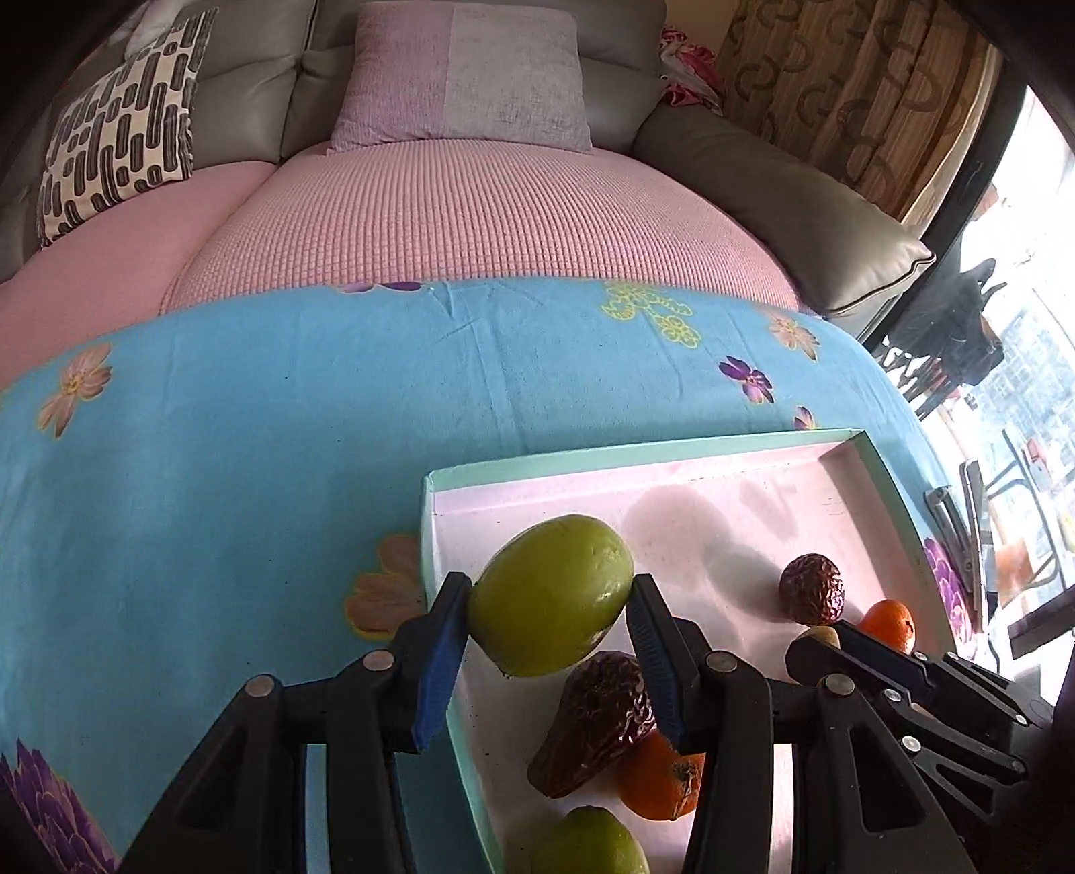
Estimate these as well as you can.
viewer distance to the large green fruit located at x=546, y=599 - 0.098 metres
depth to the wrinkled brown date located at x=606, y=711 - 0.113 metres
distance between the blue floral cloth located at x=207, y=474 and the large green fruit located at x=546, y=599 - 0.170 metres
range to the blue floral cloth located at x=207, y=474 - 0.147 metres
